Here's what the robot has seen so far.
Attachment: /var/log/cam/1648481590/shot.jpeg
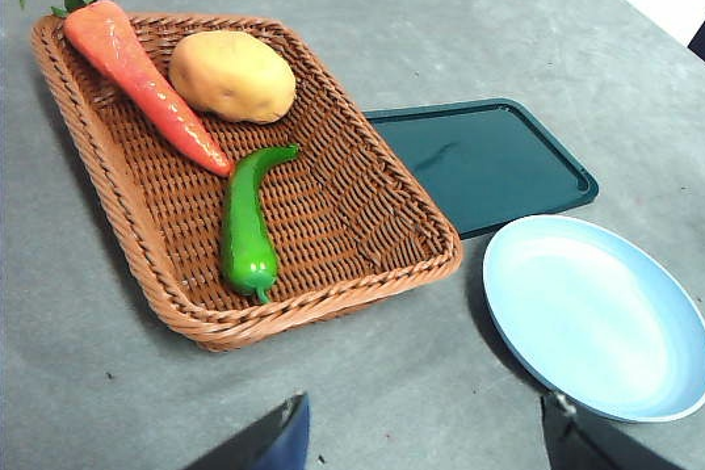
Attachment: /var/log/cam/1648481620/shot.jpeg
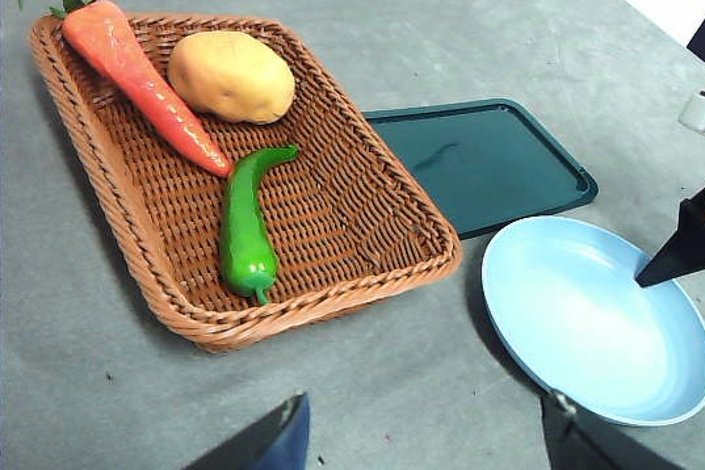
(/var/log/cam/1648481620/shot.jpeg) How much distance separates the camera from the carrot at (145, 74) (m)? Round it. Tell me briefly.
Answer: The camera depth at the carrot at (145, 74) is 0.40 m.
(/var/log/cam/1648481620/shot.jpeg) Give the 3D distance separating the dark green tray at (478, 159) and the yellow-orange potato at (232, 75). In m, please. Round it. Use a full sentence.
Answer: The distance of the dark green tray at (478, 159) from the yellow-orange potato at (232, 75) is about 0.24 m.
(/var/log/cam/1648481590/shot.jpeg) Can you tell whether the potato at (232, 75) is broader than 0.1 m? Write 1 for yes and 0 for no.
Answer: 0
